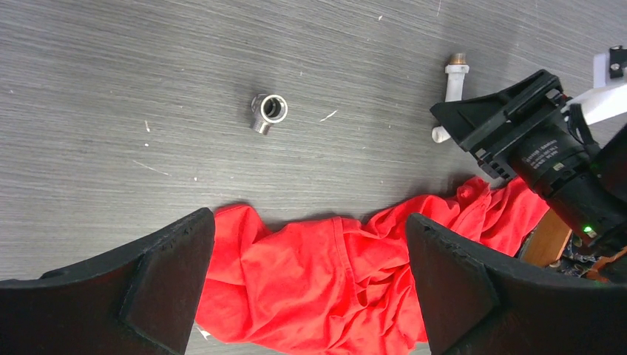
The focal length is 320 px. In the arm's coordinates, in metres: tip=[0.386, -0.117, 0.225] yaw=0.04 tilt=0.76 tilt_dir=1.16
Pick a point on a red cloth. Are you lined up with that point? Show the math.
Red cloth: pixel (310, 288)
Going straight down, the gripper lands at: (236, 159)
Gap right in the picture ≈ 0.073 m
Gap up in the picture ≈ -0.152 m
Picture right, in the arm's axes = (cos(yaw), sin(yaw)) = (cos(0.04), sin(0.04)) = (0.999, 0.040)
Picture up, in the arm's axes = (-sin(yaw), cos(yaw)) = (-0.040, 0.999)
Move = gap right * picture right + gap up * picture up = 0.073 * (0.999, 0.040) + (-0.152) * (-0.040, 0.999) = (0.079, -0.149) m
Goal = tip + move = (0.386, -0.117) + (0.079, -0.149) = (0.465, -0.266) m
Length of the move = sqrt(0.079^2 + (-0.149)^2) = 0.169 m
Lined up (within 0.02 m)? 0.169 >= 0.02, so no
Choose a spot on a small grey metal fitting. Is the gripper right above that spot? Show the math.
Small grey metal fitting: pixel (268, 105)
Going straight down, the gripper lands at: (236, 159)
Gap right in the picture ≈ 0.027 m
Gap up in the picture ≈ 0.055 m
Picture right, in the arm's axes = (cos(yaw), sin(yaw)) = (cos(0.04), sin(0.04)) = (0.999, 0.040)
Picture up, in the arm's axes = (-sin(yaw), cos(yaw)) = (-0.040, 0.999)
Move = gap right * picture right + gap up * picture up = 0.027 * (0.999, 0.040) + 0.055 * (-0.040, 0.999) = (0.025, 0.056) m
Goal = tip + move = (0.386, -0.117) + (0.025, 0.056) = (0.411, -0.061) m
Length of the move = sqrt(0.025^2 + 0.056^2) = 0.061 m
Lined up (within 0.02 m)? 0.061 >= 0.02, so no
